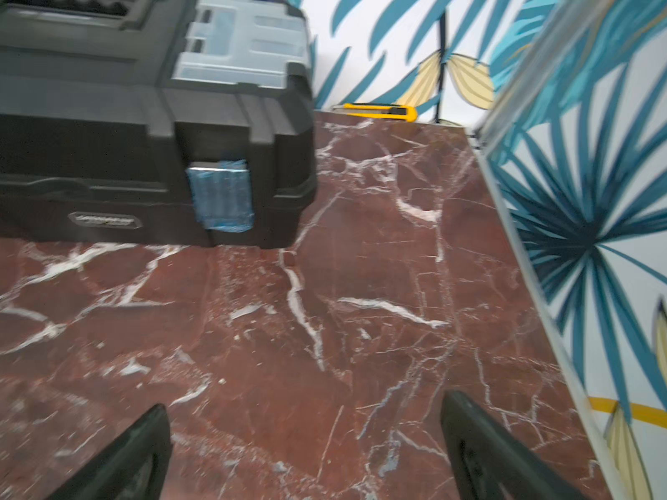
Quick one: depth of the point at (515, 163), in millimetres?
About 524 millimetres
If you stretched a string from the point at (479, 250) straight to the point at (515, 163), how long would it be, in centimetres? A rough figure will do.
About 22 centimetres
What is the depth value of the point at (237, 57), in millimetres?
About 213 millimetres
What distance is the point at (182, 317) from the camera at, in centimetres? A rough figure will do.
About 29 centimetres
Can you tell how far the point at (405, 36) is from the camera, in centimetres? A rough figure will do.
About 44 centimetres
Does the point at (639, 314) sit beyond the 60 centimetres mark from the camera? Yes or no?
No
